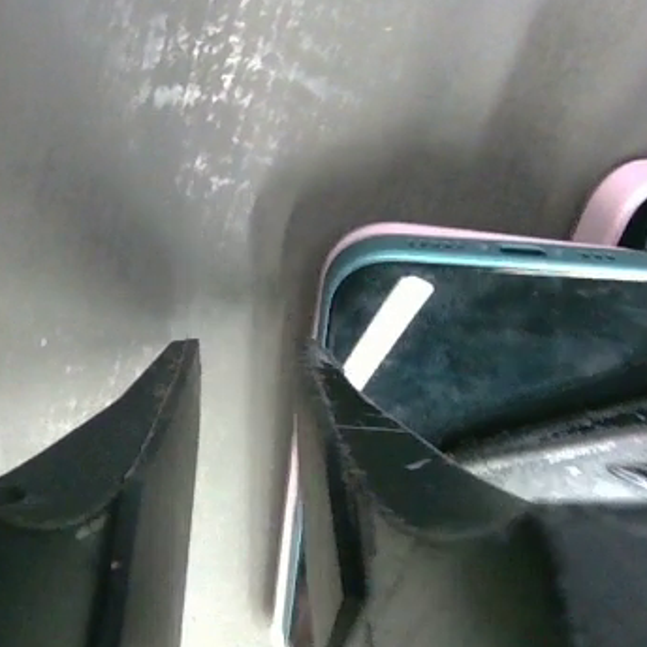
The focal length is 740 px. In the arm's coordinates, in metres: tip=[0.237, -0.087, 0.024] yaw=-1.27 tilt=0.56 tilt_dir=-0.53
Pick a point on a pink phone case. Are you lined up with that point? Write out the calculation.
Pink phone case: pixel (638, 179)
Going straight down, the gripper lands at: (220, 325)
Error right in the image ~ 0.106 m
Error up in the image ~ 0.020 m
Image right, in the arm's axes = (cos(yaw), sin(yaw)) = (cos(-1.27), sin(-1.27)) = (0.296, -0.955)
Image up, in the arm's axes = (-sin(yaw), cos(yaw)) = (0.955, 0.296)
Move = error right * image right + error up * image up = 0.106 * (0.296, -0.955) + 0.020 * (0.955, 0.296) = (0.050, -0.095) m
Target = tip + move = (0.237, -0.087) + (0.050, -0.095) = (0.287, -0.182) m
Length of the move = sqrt(0.050**2 + (-0.095)**2) = 0.107 m
Lined up (within 0.02 m)? 0.107 >= 0.02, so no
